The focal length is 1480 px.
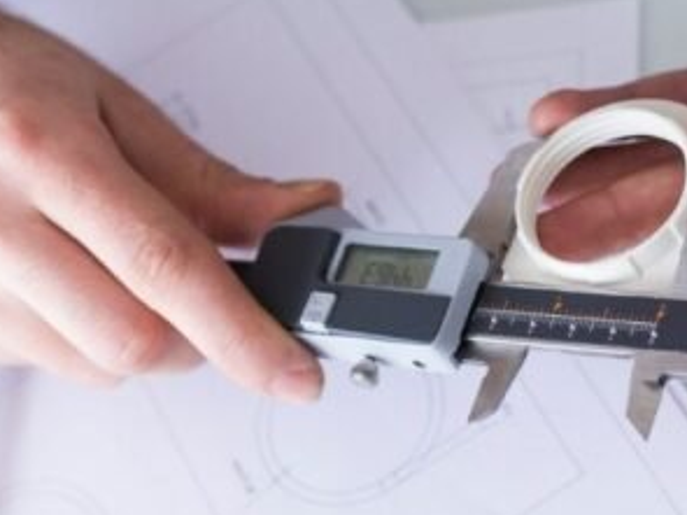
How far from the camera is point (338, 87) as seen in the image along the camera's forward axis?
0.81 metres

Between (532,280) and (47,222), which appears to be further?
(47,222)

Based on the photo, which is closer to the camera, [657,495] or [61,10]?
[657,495]

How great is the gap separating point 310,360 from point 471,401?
0.24 feet

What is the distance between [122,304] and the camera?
70 cm

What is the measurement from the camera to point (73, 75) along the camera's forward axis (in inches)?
30.5

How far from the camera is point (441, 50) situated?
2.63 ft

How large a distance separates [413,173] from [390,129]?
4cm

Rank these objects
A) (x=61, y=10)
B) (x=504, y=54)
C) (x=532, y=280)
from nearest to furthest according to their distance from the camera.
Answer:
(x=532, y=280) → (x=504, y=54) → (x=61, y=10)

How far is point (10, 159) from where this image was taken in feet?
2.35

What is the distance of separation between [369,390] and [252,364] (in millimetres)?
72

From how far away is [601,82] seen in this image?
2.27 ft

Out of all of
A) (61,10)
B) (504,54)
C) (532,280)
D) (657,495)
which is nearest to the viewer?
(532,280)

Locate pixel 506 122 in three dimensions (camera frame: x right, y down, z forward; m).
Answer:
(0.08, -0.07, 0.73)

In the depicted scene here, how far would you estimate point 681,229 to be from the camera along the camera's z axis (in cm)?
55

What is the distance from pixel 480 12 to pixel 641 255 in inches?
12.0

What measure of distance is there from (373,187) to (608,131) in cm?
19

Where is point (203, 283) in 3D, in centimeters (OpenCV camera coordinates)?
(-6, 1, 65)

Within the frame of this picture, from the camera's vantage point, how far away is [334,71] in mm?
817

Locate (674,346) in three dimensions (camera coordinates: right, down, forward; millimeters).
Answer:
(115, 31, 512)

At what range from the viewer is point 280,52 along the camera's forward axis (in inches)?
33.1

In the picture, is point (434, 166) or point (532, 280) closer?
point (532, 280)

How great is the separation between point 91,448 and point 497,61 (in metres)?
0.30
